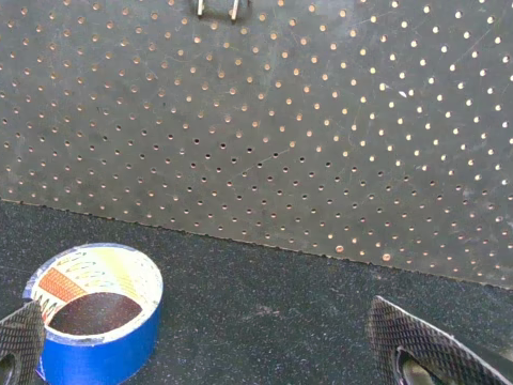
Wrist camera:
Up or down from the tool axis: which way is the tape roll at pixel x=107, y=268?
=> Down.
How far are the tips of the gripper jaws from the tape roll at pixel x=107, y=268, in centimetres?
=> 19.4 centimetres.
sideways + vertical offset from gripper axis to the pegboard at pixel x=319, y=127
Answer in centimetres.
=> Right: 9.7 centimetres; down: 2.2 centimetres.
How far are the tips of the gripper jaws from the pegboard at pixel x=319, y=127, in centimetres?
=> 25.7 centimetres.
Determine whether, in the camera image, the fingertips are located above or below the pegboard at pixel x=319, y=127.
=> Below.
